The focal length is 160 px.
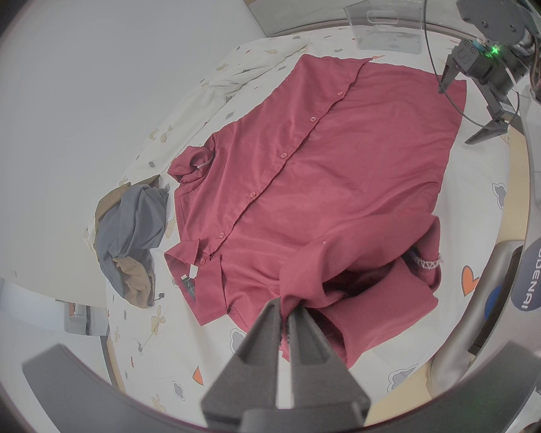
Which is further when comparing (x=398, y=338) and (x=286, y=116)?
(x=286, y=116)

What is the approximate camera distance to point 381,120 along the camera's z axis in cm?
21.3

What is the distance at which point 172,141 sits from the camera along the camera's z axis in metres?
0.604

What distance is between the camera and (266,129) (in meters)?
0.336

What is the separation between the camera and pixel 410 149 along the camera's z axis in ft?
0.566

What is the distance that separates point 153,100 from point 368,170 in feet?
3.965

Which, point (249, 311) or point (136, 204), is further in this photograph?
point (136, 204)

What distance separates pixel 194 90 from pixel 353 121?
3.168 ft

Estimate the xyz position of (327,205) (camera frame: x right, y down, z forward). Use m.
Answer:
(0.077, -0.014, 0.212)

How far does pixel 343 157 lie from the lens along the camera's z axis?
0.745 ft

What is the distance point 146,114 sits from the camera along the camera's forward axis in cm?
77.3

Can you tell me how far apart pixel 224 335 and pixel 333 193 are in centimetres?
27.5

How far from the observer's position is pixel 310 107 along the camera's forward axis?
296mm

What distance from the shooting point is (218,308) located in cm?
22.7

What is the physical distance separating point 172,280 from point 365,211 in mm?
406

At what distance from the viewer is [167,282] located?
0.340 metres

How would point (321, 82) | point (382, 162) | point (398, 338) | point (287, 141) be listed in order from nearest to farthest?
point (398, 338) < point (382, 162) < point (287, 141) < point (321, 82)

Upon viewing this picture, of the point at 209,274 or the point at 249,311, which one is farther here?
the point at 209,274

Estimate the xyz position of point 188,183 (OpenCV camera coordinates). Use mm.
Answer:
(-218, -86, 406)

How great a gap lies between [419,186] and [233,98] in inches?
26.96

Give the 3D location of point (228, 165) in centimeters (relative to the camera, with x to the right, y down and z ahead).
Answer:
(-9.2, -11.0, 34.4)

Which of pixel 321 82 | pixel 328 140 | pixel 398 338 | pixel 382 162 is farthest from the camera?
pixel 321 82

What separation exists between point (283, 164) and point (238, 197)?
0.337ft
